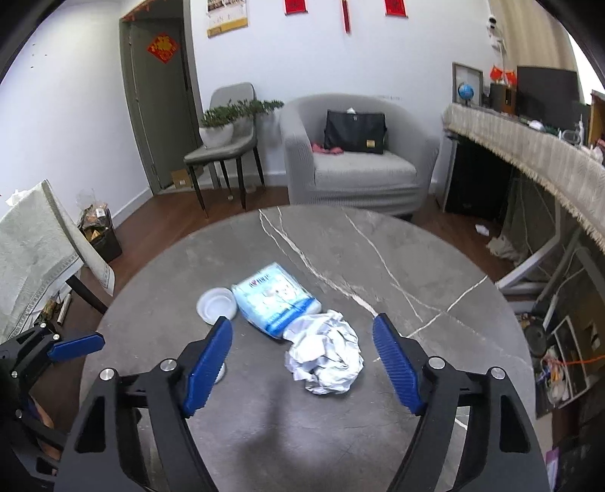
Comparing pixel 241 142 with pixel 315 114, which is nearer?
pixel 315 114

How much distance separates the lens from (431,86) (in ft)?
3.31

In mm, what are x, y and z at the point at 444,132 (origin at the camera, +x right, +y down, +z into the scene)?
(944, -808, 1161)

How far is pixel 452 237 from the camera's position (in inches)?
42.87

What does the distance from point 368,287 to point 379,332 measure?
12.3 cm

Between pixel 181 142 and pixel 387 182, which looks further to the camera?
pixel 181 142

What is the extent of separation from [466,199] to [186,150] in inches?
106.13

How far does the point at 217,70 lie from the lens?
1.18m

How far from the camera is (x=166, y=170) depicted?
2069 mm

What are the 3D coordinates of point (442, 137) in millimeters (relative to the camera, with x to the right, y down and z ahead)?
(946, -789, 1209)

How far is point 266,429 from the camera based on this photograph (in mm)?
131

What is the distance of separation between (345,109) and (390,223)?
1078 mm

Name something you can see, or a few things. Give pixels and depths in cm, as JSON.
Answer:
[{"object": "crumpled foil ball", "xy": [325, 356], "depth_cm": 13.7}]

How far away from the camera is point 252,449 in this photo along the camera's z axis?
0.385 ft

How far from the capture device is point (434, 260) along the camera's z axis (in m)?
0.25

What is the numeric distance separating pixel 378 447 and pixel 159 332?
22.4 centimetres

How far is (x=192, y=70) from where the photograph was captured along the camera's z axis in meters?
1.18

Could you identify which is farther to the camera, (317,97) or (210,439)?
(317,97)
